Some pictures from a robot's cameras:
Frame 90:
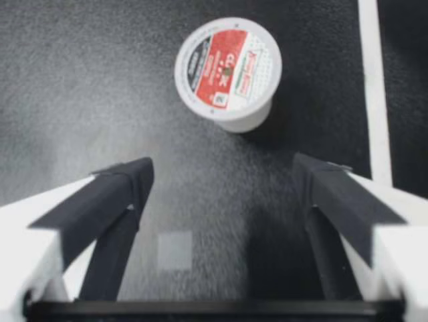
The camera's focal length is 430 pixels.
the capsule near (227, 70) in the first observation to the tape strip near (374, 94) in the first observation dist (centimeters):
8.0
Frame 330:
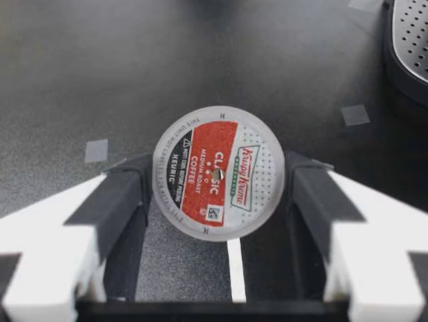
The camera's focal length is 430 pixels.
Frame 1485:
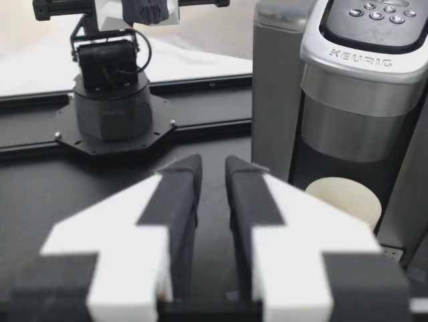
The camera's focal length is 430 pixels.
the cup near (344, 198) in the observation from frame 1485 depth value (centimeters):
46.7
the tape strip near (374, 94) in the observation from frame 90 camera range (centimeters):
22.0
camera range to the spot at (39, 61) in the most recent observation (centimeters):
94.6
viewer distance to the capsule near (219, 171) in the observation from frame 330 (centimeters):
12.2
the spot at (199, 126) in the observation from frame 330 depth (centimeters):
12.4
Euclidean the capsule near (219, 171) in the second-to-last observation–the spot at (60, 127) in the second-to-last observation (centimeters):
28.6
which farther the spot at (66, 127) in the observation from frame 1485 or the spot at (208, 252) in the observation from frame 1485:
spot at (66, 127) in the observation from frame 1485
